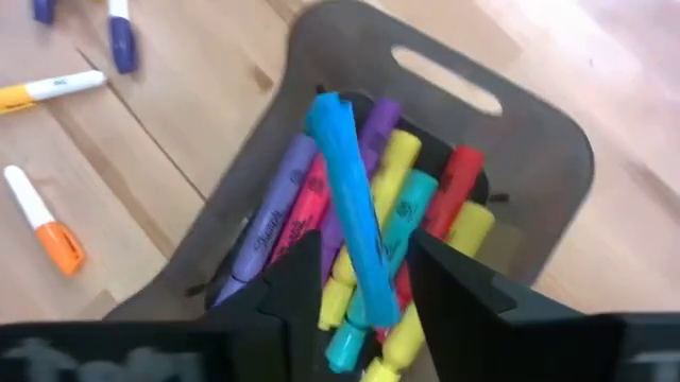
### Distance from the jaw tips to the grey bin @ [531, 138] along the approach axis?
6.1 centimetres

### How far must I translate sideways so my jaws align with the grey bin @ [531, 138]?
right by 7.8 centimetres

